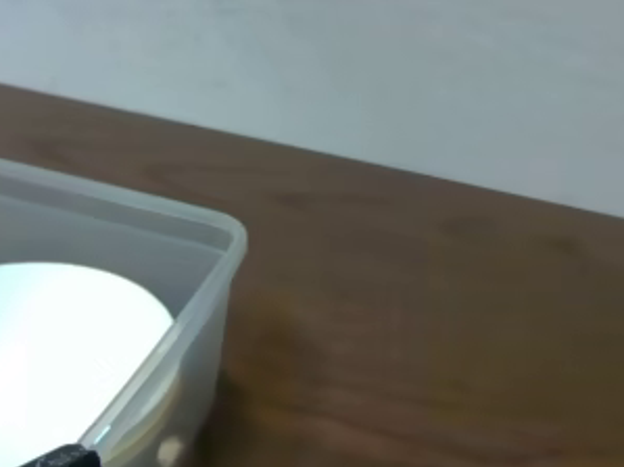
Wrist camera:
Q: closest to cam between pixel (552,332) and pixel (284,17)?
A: Pixel (552,332) is closer.
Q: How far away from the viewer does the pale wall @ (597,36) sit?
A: About 0.505 metres.
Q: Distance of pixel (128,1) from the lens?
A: Its depth is about 0.591 metres.
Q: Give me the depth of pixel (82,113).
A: I'd say 0.622 metres.
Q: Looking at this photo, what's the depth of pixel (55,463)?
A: Approximately 0.090 metres.
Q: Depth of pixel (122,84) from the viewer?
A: The depth is 0.628 metres.
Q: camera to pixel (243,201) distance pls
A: Close to 0.528 metres.
